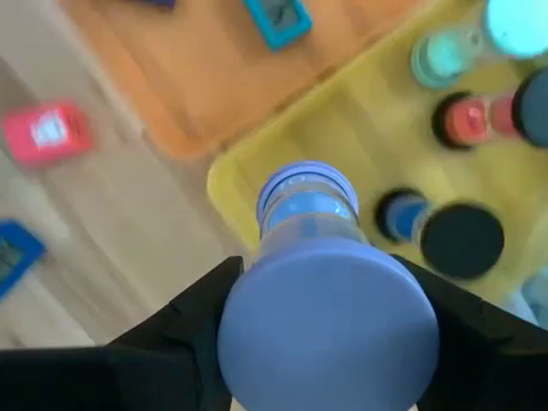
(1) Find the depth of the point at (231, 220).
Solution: Roughly 0.230 metres from the viewpoint.
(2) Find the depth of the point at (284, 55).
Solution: Roughly 0.277 metres from the viewpoint.
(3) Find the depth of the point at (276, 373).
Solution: Roughly 0.071 metres from the viewpoint.
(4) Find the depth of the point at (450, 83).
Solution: Roughly 0.278 metres from the viewpoint.
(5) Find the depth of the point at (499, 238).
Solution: Roughly 0.199 metres from the viewpoint.
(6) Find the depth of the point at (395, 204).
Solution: Roughly 0.282 metres from the viewpoint.
